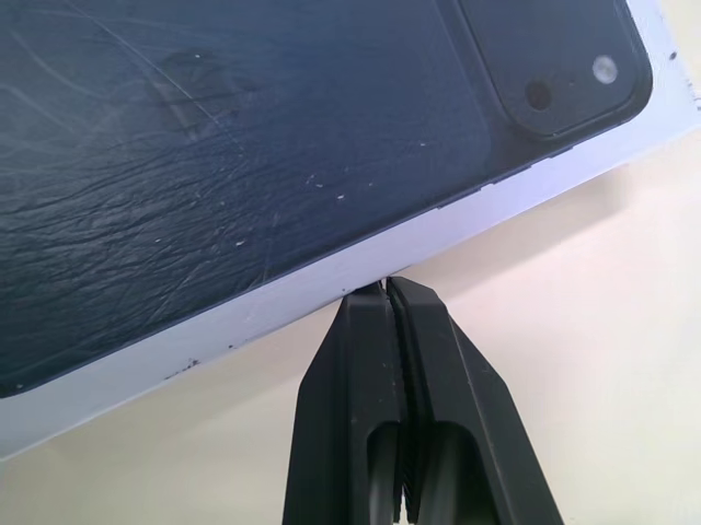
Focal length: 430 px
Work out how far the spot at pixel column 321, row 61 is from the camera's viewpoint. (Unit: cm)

around 8.9 cm

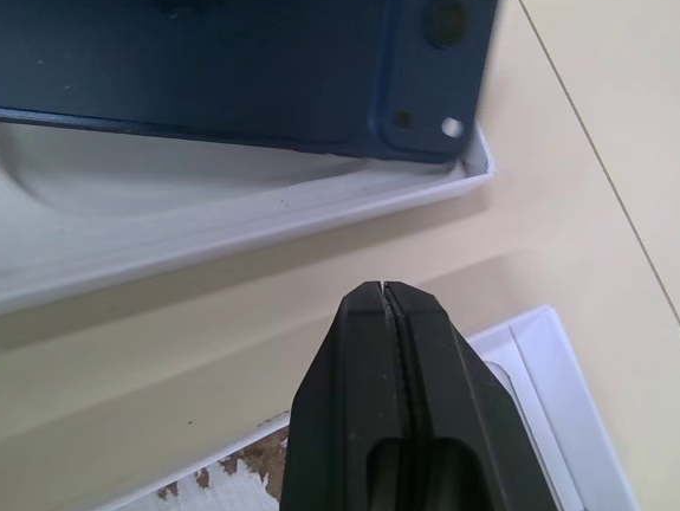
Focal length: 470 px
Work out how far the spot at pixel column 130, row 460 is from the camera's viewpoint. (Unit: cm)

around 15.1 cm

